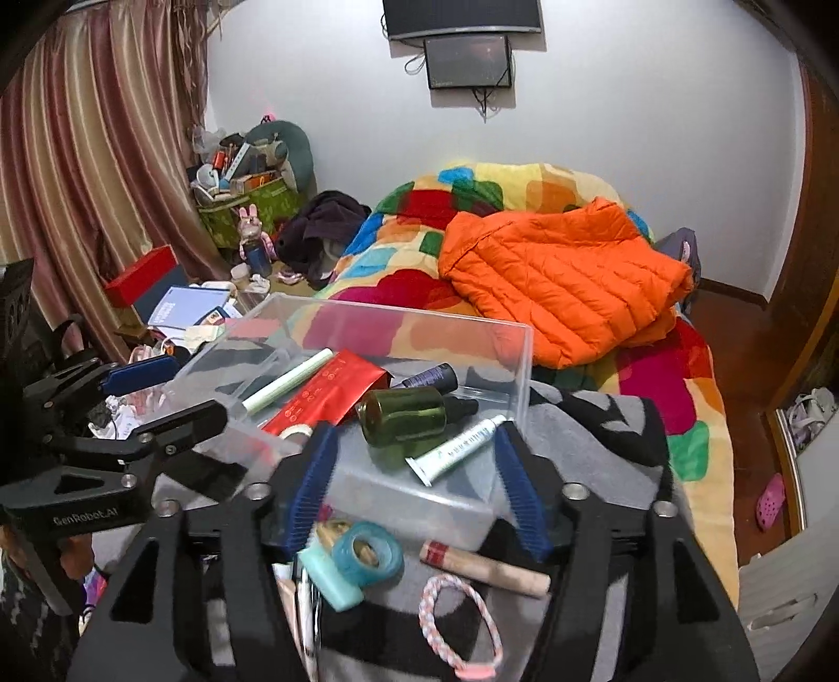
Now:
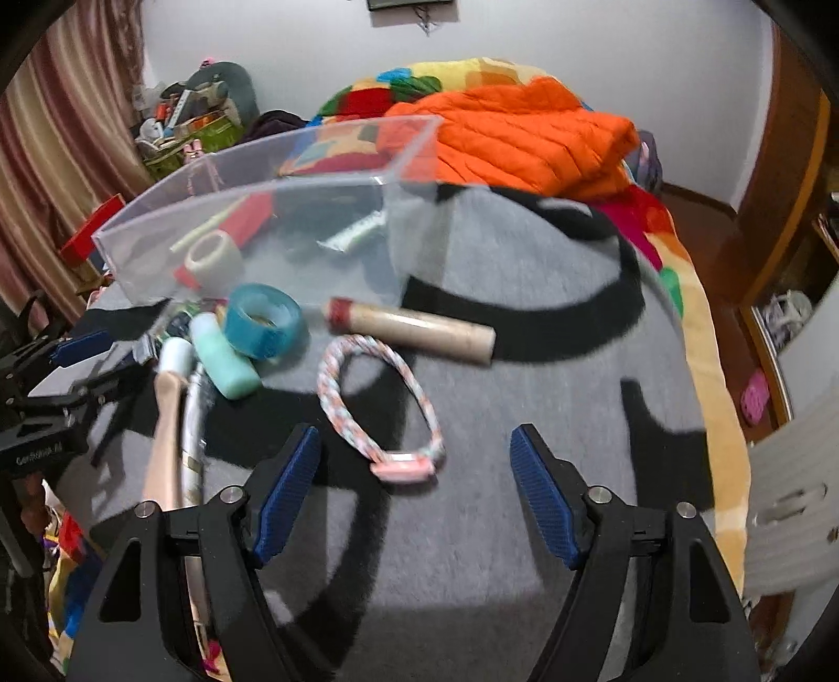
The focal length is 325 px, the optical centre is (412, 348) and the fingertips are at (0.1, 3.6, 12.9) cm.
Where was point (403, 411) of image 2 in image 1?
[476, 631]
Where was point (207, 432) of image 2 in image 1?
[318, 629]
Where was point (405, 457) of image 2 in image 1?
[477, 666]
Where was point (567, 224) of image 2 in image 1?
[623, 446]
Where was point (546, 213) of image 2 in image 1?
[607, 434]
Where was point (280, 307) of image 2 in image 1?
[384, 546]
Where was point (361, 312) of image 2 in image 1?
[452, 559]
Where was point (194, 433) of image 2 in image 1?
[309, 631]
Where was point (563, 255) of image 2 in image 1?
[615, 486]
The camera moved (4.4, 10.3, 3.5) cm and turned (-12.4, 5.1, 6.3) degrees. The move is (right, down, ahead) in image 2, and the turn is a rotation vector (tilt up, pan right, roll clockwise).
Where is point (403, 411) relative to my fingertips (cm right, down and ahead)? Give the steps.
In image 1: (476, 631)
Lens distortion: too large to triangulate
Estimated depth ≈ 13.4 cm
Right of the camera = (x - centre x) * depth / focal length = (403 - 412) * 13.4 / 325 = -0.4 cm
Down from the camera = (y - centre y) * depth / focal length = (411 - 348) * 13.4 / 325 = 2.6 cm
Offset = (right, down, depth) - fingertips = (-0.4, 2.6, 13.4) - (0.1, 3.6, 12.9) = (-0.5, -1.0, 0.5) cm
Is that point where the fingertips would close? maybe
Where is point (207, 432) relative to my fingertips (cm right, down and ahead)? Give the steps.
In image 1: (318, 629)
Lens distortion: too large to triangulate
Estimated depth ≈ 13.0 cm
Right of the camera ≈ -9.9 cm
Down from the camera ≈ 4.0 cm
Offset = (right, down, depth) - fingertips = (-9.9, 4.0, 13.0) - (0.1, 3.6, 12.9) = (-10.0, 0.4, 0.1) cm
Is that point where the fingertips would close? no
